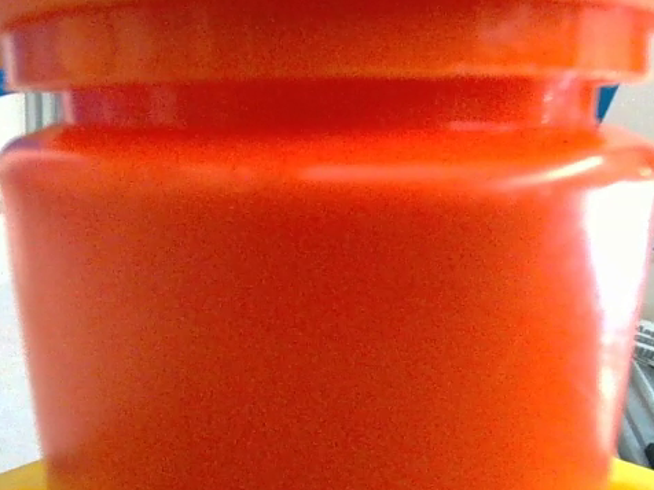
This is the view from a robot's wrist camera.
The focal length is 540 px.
Relative to the camera, the point at 341,47 sits at a depth of 4.7 centimetres.
The bottle near 324,309 lies at roughly 4.8 centimetres from the camera.
The point at 639,405 is at a depth of 58.9 centimetres.
Between the point at 528,433 and the point at 647,286, the nearer to the camera turns out to be the point at 528,433.
